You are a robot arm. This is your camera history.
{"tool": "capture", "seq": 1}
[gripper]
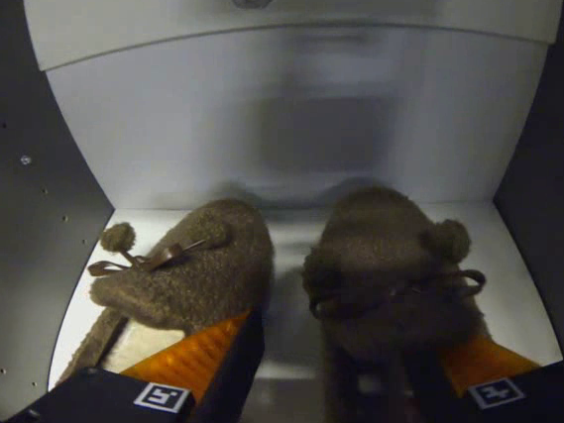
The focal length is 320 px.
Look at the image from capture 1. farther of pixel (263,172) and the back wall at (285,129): pixel (263,172)
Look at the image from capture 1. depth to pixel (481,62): 13.9 centimetres
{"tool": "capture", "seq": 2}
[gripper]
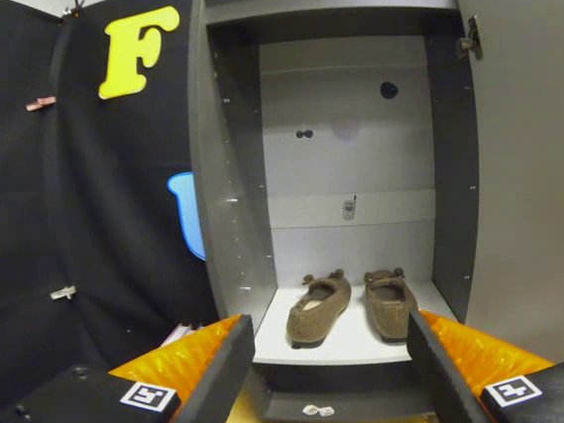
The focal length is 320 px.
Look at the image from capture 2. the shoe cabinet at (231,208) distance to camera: 45.9 centimetres
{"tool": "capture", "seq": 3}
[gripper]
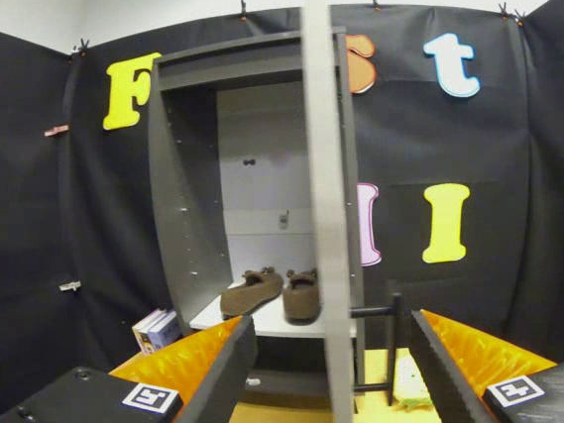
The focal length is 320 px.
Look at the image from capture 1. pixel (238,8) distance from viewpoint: 13.4 centimetres
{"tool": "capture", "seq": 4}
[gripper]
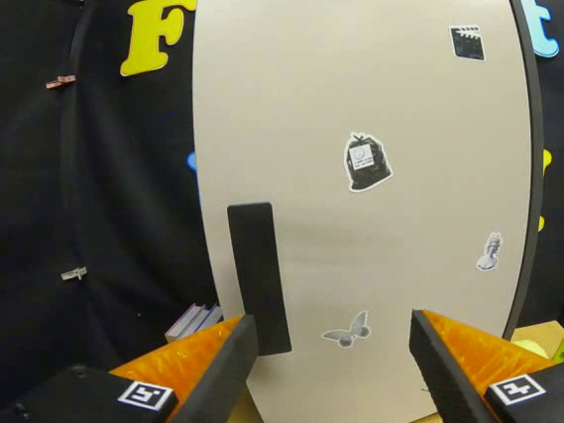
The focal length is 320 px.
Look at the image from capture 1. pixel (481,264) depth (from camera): 18.8 centimetres
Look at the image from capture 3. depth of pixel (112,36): 99.3 centimetres
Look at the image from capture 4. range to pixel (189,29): 71.6 centimetres
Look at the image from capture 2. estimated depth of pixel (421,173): 58.8 centimetres
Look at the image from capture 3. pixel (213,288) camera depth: 75.7 centimetres
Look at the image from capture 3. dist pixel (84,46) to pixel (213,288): 121.6 centimetres
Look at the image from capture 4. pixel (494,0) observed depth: 22.2 centimetres
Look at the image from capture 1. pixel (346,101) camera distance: 17.4 centimetres
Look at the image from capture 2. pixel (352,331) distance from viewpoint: 48.6 centimetres
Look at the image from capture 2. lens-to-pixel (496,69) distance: 25.9 centimetres
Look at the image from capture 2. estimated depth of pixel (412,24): 39.7 centimetres
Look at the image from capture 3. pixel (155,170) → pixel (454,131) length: 80.3 centimetres
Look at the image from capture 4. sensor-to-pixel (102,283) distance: 87.0 centimetres
